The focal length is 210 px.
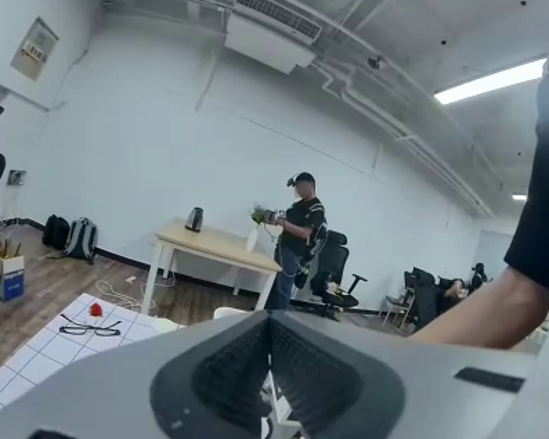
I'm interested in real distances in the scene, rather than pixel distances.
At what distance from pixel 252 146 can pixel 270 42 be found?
120.9 centimetres

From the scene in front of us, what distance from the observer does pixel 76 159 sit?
1790 mm

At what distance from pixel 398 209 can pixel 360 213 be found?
0.86m

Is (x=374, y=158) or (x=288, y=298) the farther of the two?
(x=374, y=158)

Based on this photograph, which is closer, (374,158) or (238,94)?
(238,94)

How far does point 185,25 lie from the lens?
189.8 cm

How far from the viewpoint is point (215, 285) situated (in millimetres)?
2526

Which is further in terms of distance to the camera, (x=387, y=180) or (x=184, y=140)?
(x=387, y=180)

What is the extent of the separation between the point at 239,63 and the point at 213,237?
2.22 metres

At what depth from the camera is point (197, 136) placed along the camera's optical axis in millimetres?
2243

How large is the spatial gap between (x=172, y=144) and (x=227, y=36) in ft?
4.59

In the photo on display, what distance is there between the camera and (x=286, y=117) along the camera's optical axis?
2561mm

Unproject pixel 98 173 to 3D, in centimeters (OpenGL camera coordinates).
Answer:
(-201.7, 51.3, -191.5)

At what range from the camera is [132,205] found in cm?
209.9

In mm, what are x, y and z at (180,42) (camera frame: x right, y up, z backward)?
(-1166, 2241, -1979)

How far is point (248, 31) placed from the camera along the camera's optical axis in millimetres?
1691

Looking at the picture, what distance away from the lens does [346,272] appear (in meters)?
3.09

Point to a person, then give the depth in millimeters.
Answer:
(300, 223), 2062 millimeters
